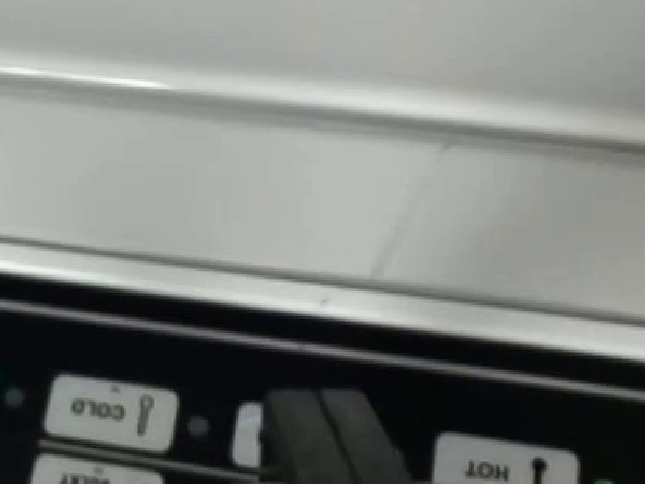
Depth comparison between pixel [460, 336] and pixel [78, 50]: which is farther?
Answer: Pixel [78, 50] lies farther out.
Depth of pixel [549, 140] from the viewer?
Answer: Around 24.3 cm.
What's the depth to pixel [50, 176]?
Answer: Close to 23.0 cm.
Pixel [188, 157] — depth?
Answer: Estimated at 23.4 cm.
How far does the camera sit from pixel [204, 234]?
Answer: It's about 22.4 cm away.
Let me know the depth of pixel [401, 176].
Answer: The camera is 23.4 cm from pixel [401, 176].
